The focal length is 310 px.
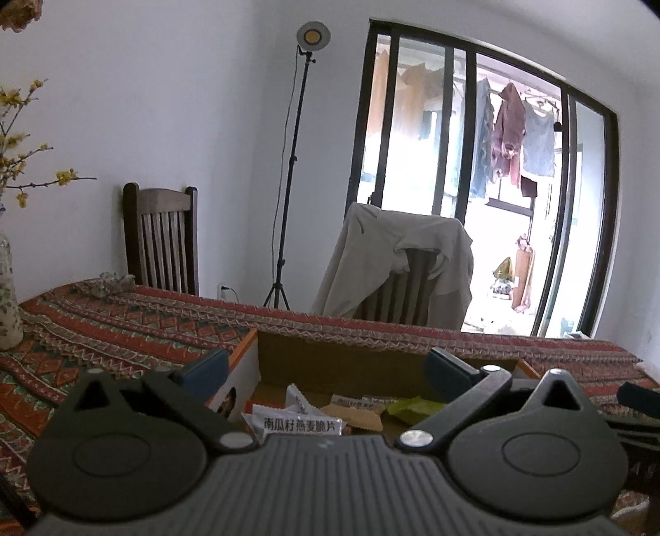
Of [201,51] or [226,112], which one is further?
[226,112]

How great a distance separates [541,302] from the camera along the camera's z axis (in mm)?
2015

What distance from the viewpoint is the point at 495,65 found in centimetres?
185.3

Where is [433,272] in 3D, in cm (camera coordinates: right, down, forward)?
(38.5, -0.6, 108.9)

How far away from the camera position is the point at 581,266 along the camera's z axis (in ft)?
6.775

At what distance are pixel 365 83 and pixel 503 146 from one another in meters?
1.509

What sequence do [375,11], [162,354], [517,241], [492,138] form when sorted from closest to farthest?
[162,354] < [375,11] < [492,138] < [517,241]

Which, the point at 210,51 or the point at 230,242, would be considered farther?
the point at 230,242

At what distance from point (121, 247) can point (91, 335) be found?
43.1 cm

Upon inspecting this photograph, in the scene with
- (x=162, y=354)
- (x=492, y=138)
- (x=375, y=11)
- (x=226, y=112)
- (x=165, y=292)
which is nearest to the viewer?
(x=162, y=354)

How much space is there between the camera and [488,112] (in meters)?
2.192

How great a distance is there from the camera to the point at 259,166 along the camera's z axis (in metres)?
1.753

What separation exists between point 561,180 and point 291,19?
2.298 metres

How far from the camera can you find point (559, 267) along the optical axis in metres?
1.941

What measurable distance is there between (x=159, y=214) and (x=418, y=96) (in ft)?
6.087

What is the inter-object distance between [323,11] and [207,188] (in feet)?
5.086

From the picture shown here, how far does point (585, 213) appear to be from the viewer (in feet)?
6.609

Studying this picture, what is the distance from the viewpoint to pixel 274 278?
5.737ft

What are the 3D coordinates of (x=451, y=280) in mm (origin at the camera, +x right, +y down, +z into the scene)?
(450, 21, 1067)

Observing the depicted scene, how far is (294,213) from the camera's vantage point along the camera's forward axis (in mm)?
1839

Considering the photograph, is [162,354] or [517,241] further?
[517,241]

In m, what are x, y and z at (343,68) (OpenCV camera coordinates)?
(0.095, -1.326, 1.670)

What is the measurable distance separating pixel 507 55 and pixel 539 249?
2.491 meters
